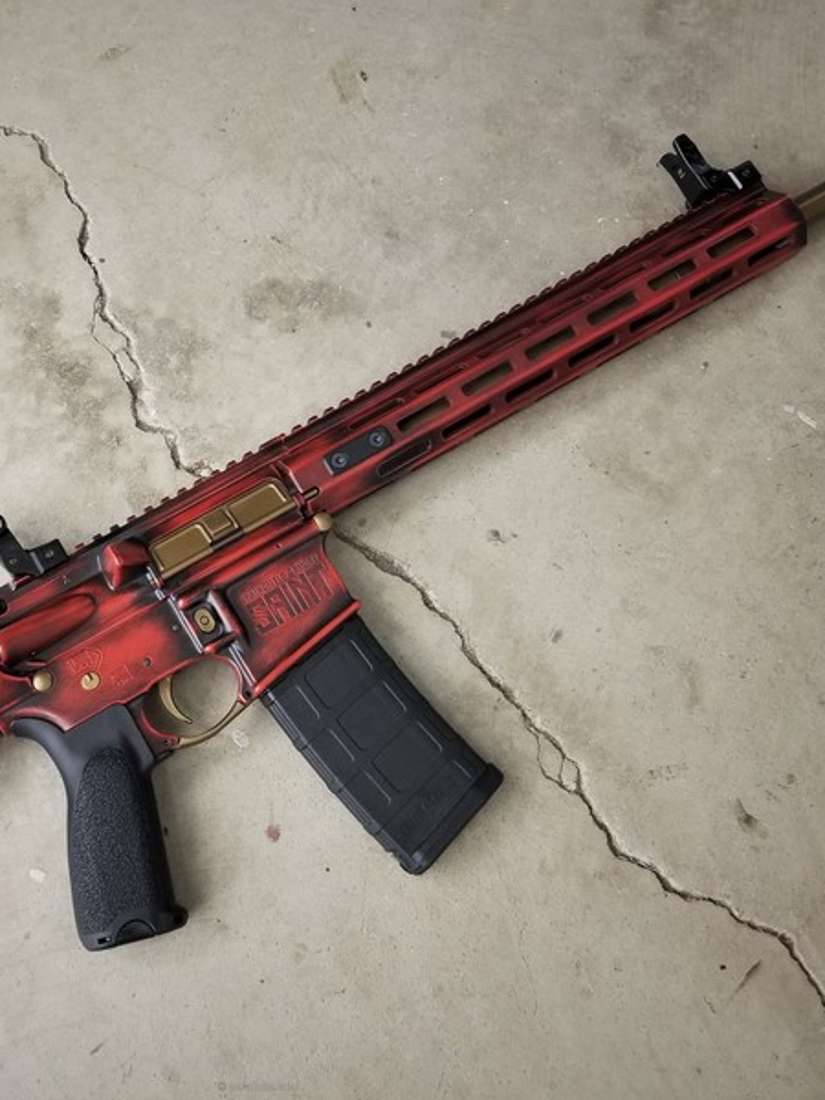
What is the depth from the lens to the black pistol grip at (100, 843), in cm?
54.5
